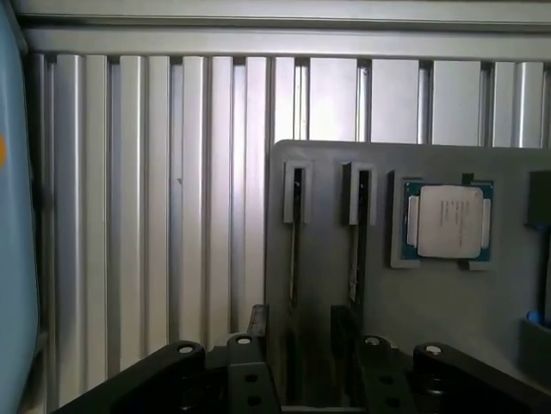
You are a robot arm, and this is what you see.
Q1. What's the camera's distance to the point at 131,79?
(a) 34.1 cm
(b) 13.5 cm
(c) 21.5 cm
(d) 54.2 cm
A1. c

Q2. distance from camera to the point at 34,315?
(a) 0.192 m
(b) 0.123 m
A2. a

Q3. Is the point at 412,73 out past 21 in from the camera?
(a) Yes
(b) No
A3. b

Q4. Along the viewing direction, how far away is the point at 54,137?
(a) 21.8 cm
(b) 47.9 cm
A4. a

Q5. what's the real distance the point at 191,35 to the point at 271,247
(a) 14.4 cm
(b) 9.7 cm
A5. a

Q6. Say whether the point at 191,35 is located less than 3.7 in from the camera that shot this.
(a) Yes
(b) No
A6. b

